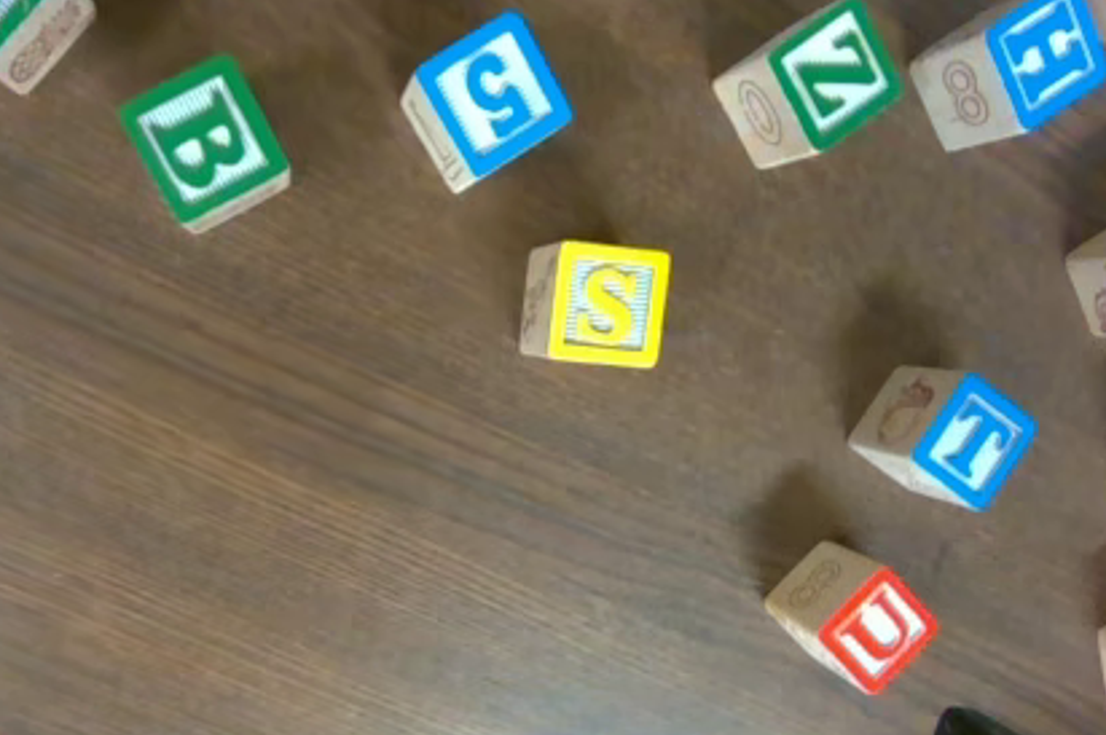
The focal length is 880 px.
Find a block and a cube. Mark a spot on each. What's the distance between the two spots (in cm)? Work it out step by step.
Block: at (481, 97), depth: about 21.3 cm
Cube: at (594, 283), depth: about 22.5 cm
Offset in the image plane: about 5.2 cm
Depth offset = 22.5 - 21.3 = 1.2 cm
Distance = sqrt(offset in the image plane^2 + depth offset^2) = sqrt(5.2^2 + 1.2^2) = 5.3 cm
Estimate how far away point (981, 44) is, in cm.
23.1
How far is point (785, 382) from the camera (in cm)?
27.2
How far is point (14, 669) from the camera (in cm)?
25.1
